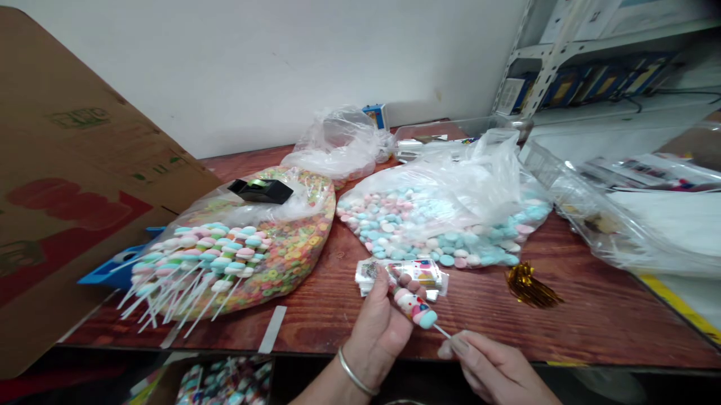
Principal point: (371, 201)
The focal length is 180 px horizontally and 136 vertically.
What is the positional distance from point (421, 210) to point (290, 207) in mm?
298

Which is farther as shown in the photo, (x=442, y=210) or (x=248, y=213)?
(x=248, y=213)

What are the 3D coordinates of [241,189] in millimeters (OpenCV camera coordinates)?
(-339, -41, 462)

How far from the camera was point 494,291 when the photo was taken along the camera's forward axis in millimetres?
312

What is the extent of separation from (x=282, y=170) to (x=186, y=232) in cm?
32.5

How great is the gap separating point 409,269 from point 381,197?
24.1 centimetres

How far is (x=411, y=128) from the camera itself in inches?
32.19

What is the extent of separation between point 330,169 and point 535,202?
505mm

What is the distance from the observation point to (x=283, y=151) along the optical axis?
1.09 m

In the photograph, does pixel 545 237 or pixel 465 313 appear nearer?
pixel 465 313

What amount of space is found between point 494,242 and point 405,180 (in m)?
0.25

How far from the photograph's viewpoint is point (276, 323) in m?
0.34

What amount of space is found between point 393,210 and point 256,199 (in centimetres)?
37.0

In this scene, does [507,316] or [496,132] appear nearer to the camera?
[507,316]

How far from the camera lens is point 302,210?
0.41 m

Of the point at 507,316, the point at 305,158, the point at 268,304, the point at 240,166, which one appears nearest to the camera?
the point at 507,316

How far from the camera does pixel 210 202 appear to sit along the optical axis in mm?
543

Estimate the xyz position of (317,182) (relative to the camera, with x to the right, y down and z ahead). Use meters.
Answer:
(-0.159, -0.076, 0.524)

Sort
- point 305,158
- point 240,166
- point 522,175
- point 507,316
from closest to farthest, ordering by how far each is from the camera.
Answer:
1. point 507,316
2. point 522,175
3. point 305,158
4. point 240,166

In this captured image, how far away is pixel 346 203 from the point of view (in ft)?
1.62

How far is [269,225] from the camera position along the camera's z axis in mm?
423

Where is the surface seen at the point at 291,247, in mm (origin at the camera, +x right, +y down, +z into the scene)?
(-172, 131, 382)

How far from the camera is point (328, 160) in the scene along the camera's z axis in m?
0.47
